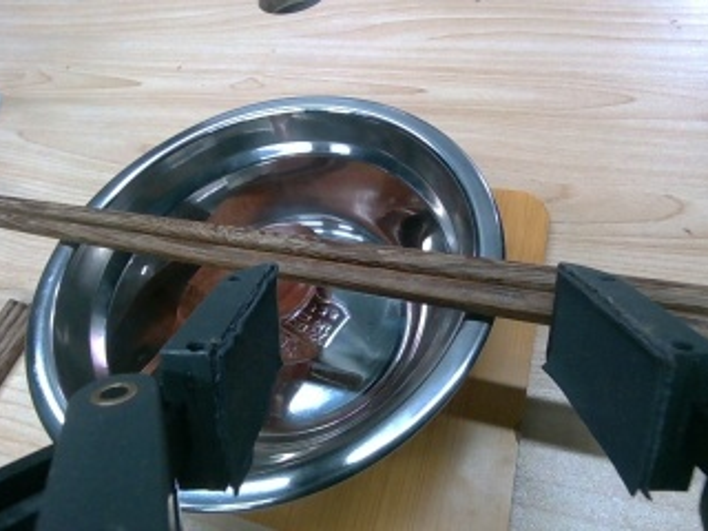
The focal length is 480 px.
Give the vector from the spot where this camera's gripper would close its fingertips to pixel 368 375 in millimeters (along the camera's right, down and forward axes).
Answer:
(-9, 30, 47)

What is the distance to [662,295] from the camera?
0.301ft

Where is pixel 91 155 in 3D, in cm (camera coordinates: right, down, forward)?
(-14.1, -5.9, 26.4)

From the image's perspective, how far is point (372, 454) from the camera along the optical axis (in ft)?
0.338

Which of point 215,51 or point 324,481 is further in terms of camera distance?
point 215,51

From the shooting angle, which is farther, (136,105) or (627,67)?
(136,105)

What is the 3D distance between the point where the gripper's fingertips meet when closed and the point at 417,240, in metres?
0.052

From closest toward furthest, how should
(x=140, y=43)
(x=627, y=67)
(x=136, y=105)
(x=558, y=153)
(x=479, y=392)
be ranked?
(x=479, y=392) < (x=558, y=153) < (x=627, y=67) < (x=136, y=105) < (x=140, y=43)

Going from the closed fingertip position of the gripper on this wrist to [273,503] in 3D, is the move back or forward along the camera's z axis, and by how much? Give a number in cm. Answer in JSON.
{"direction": "back", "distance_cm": 1.9}

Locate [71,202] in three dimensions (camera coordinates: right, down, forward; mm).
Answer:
(-140, -32, 245)

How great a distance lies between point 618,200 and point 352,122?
4.30 inches

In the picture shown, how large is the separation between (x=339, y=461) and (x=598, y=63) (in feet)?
0.759

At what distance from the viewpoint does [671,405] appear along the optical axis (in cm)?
6.5

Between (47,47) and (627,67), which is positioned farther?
(47,47)

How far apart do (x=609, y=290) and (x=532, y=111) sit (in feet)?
0.543

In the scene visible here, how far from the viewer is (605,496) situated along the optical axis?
130mm

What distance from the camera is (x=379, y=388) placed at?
15.2cm

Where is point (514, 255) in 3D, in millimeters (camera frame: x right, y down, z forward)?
(60, -4, 177)

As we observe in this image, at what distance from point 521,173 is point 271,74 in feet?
0.517

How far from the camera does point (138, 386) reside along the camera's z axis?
0.227 ft

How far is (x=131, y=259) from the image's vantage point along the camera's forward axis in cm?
16.8

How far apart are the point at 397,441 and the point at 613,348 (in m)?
0.050

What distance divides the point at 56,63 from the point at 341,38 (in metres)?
0.199

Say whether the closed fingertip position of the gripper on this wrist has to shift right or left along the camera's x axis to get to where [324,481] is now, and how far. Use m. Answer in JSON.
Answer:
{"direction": "left", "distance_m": 0.020}

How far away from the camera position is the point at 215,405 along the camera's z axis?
70mm

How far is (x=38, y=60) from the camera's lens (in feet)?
1.107

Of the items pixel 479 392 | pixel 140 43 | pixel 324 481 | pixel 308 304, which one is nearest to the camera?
pixel 324 481
